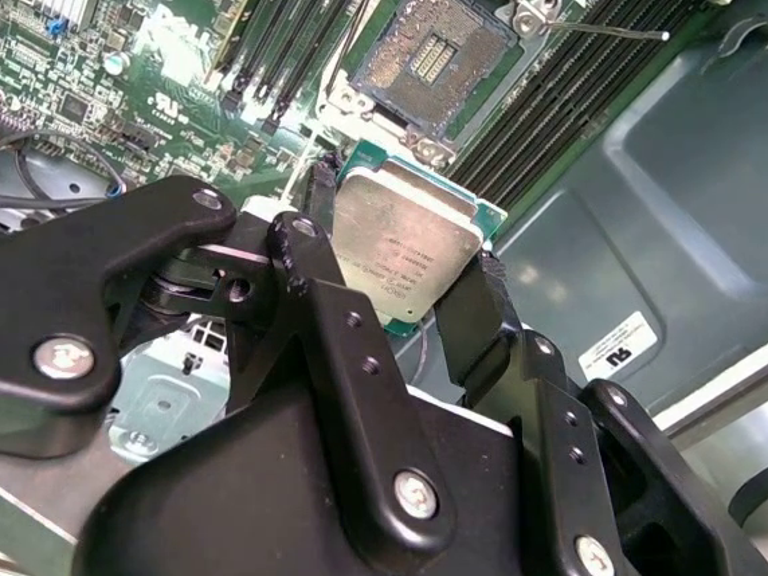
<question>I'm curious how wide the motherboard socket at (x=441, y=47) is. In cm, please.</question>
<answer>6 centimetres</answer>
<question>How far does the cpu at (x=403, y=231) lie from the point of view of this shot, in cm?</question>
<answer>15 centimetres</answer>
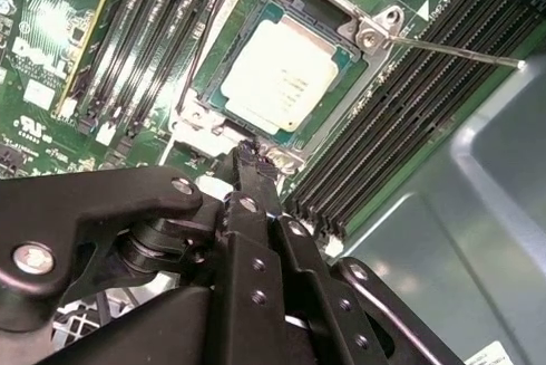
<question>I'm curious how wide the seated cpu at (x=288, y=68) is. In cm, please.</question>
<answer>4 centimetres</answer>
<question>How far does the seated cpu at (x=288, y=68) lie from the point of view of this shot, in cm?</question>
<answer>20 centimetres</answer>
